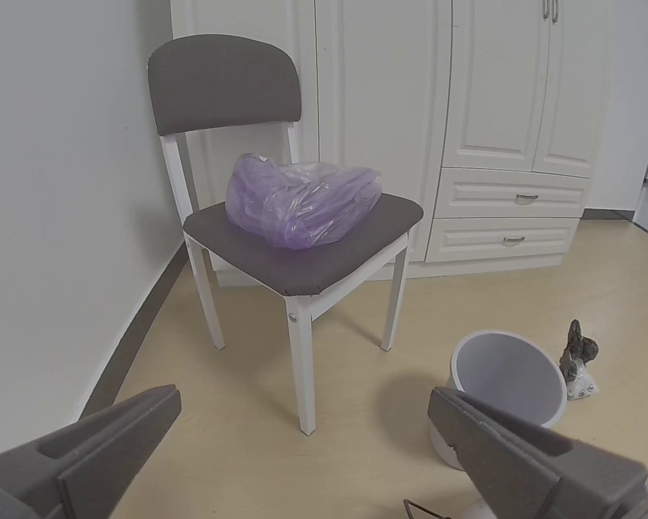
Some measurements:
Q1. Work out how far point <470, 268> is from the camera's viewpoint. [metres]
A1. 1.09 m

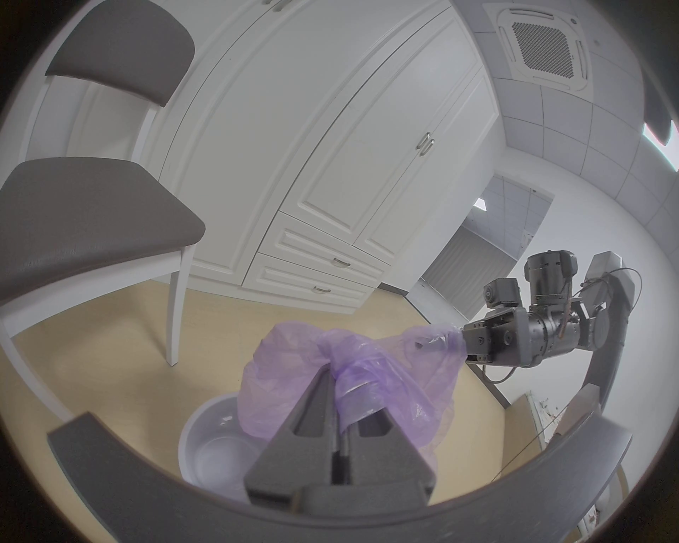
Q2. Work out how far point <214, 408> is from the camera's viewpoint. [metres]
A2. 0.22 m

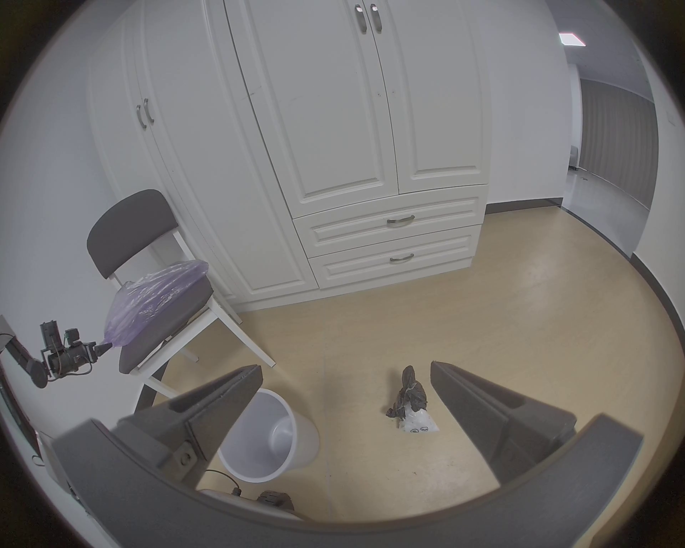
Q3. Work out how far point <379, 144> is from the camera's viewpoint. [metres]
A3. 0.51 m

